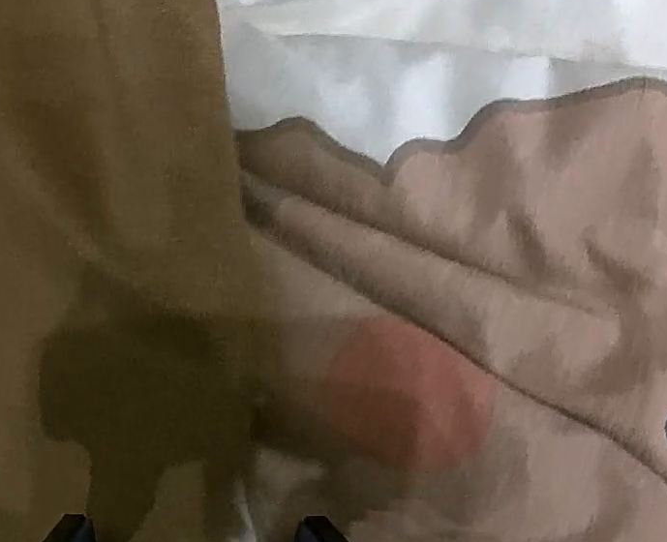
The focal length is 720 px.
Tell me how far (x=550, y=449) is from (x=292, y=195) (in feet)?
0.27

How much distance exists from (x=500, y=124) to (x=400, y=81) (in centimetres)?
2.5

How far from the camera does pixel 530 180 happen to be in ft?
0.49

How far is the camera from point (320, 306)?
0.533 ft

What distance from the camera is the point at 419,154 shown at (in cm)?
15.8

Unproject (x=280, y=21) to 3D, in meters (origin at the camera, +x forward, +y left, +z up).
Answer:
(0.180, 0.012, 0.065)

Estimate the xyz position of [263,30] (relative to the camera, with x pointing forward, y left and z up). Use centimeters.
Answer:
(17.8, 1.6, 6.2)

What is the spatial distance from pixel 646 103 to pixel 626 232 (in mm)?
30

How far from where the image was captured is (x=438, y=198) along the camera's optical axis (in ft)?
0.51

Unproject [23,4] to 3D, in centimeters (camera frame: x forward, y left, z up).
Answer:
(18.5, 8.6, 8.0)

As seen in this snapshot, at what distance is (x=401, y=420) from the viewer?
15.4 cm

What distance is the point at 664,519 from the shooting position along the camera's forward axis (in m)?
0.14

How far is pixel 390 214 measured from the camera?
6.29 inches

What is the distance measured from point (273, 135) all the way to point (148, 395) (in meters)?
0.07

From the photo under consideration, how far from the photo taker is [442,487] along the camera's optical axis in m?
0.15

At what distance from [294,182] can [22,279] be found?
74mm

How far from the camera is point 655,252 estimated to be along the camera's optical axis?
14.5 centimetres

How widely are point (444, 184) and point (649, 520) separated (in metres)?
0.09

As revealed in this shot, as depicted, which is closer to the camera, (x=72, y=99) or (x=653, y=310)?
(x=653, y=310)

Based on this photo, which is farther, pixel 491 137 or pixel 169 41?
pixel 169 41

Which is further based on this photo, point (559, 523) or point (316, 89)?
point (316, 89)
